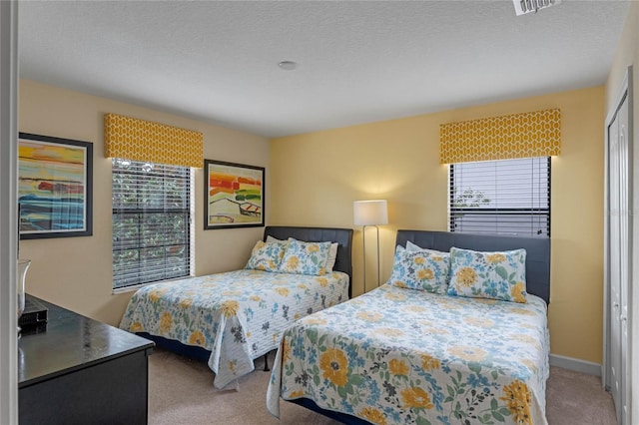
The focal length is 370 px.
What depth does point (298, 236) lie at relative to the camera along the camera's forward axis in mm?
4793

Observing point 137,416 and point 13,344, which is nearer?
point 13,344

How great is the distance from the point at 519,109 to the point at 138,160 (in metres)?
3.70

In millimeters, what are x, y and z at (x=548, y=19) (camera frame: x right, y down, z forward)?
(1278, -1078, 2051)

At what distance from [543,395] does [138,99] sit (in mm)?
3829

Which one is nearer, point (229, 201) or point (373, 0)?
point (373, 0)

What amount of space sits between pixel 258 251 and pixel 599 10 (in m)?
3.85

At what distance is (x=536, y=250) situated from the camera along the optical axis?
3289 mm

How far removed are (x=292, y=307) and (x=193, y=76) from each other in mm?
2199

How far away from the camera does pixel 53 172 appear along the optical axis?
3.09 metres

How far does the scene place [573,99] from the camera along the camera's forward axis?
10.5ft

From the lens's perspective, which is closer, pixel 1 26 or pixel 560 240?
pixel 1 26

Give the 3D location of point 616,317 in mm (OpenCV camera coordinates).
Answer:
(1985, 704, 2457)

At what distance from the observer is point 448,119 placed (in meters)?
3.82

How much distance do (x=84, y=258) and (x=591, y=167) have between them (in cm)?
452

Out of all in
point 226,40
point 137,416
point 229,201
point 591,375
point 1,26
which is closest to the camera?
point 1,26

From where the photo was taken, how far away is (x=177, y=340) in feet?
10.4

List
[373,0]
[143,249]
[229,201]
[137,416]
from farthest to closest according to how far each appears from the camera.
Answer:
[229,201], [143,249], [373,0], [137,416]

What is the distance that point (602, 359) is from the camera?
3.03 meters

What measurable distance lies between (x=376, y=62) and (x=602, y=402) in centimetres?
295

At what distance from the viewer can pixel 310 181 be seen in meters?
4.88

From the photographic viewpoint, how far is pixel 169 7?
193 cm

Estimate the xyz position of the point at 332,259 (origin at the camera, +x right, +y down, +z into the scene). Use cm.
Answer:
(16, 56, 434)
